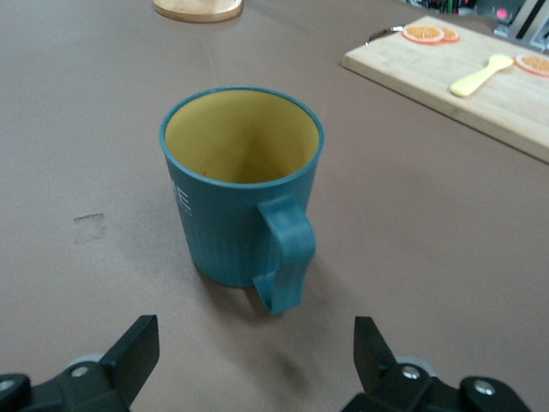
Give me the depth of the cup @ <241, 190>. -> 14.0 centimetres
Seen from the camera, which is farther off, the spot at pixel <214, 324> or the spot at pixel <442, 107>? -> The spot at pixel <442, 107>
What depth does the camera see the spot at pixel <194, 116> at? -> 18.4 centimetres
The cup @ <241, 190> and the spot at pixel <214, 324>: distance? -> 9.8 centimetres
Distance of the spot at pixel <23, 295> from the lens? -> 19.9 centimetres
